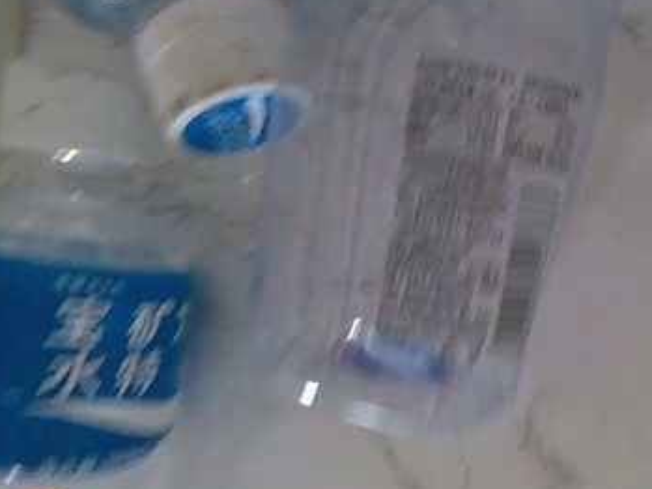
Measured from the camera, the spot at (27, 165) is 18 cm away.
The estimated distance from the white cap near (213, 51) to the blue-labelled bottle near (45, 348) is 7 cm.
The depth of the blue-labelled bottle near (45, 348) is 16 cm.
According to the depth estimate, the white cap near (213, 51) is 14 cm from the camera.
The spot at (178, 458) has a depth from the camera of 21 cm.
